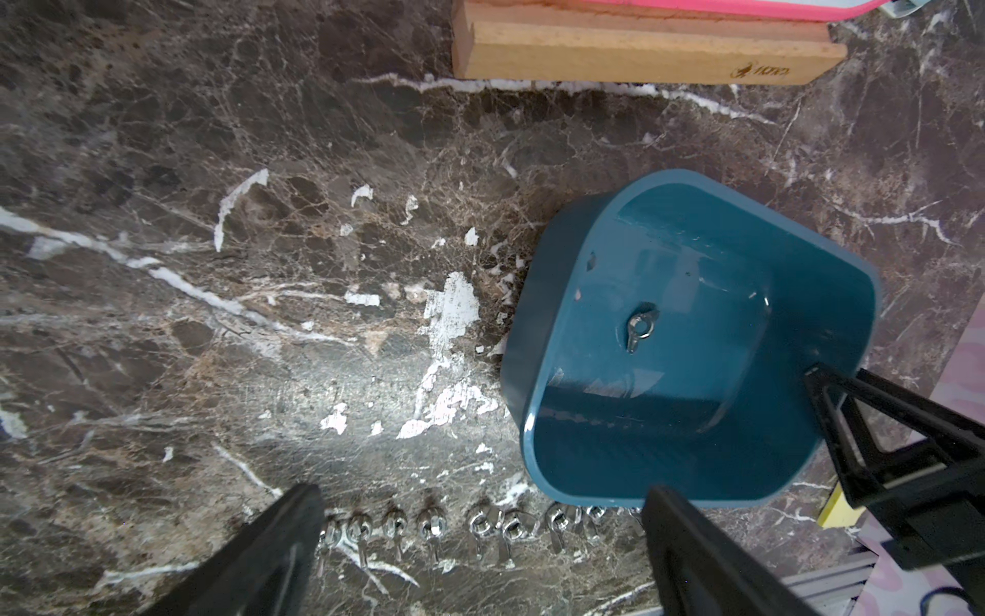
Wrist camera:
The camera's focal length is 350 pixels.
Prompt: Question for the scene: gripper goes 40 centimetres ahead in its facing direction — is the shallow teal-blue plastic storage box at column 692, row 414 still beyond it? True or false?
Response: False

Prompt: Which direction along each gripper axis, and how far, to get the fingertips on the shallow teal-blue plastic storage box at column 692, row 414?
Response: Right: 17.8 centimetres; down: 11.7 centimetres; forward: 15.7 centimetres

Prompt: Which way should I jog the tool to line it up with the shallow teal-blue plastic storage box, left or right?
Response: right

